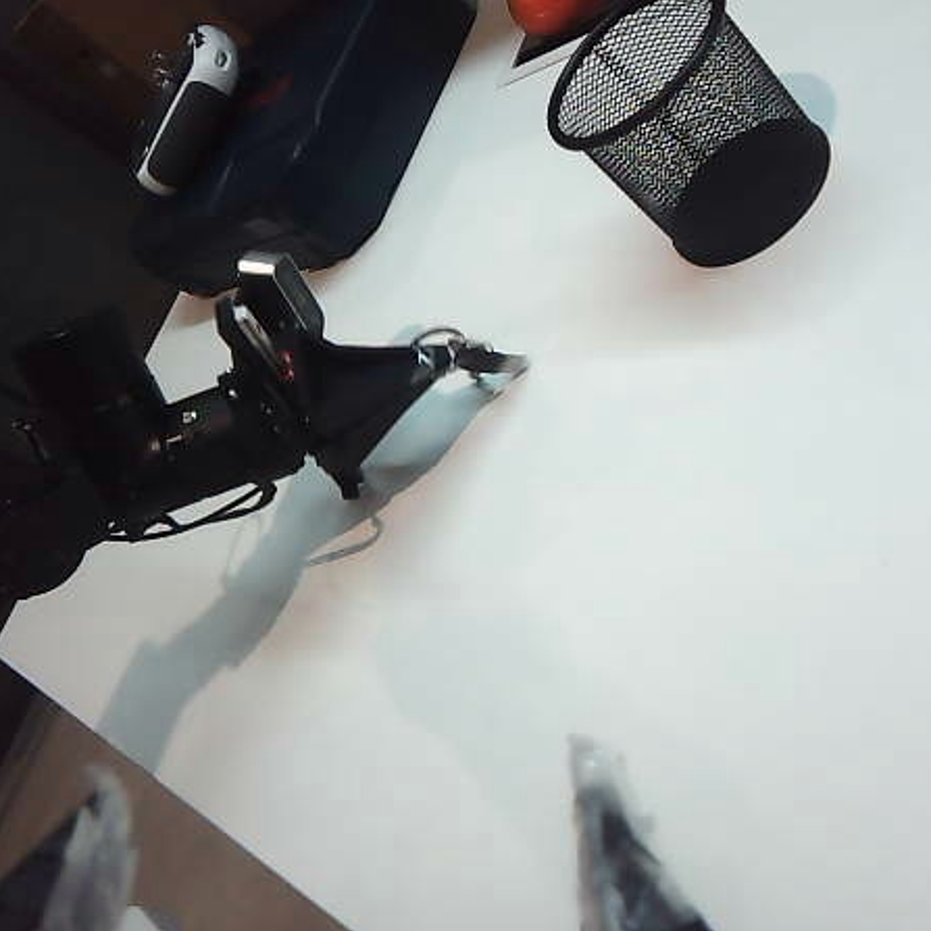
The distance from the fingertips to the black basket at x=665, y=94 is 0.348 metres.
